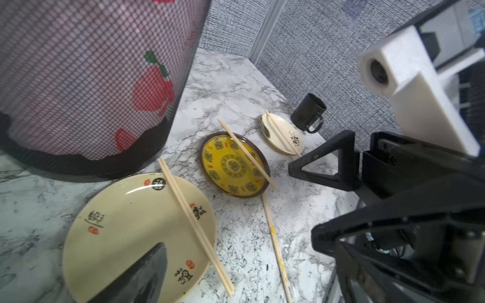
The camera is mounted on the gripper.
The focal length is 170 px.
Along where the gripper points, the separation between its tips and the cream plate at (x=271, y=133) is 38.8 centimetres.
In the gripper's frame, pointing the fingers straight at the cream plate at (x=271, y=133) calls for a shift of 6.7 centimetres right and 7.8 centimetres down.
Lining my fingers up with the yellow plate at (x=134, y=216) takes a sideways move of 14.0 centimetres left.
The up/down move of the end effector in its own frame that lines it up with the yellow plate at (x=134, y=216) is 6.9 centimetres down.
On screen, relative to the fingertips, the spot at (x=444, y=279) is lower.
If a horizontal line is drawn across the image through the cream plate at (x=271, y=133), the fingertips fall below it.
